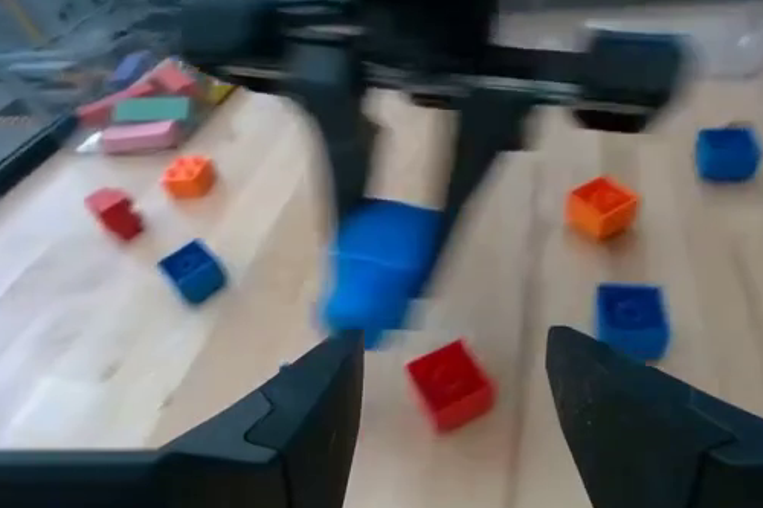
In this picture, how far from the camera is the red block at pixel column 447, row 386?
roughly 9.2 inches

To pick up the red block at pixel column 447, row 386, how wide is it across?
roughly 1.3 inches

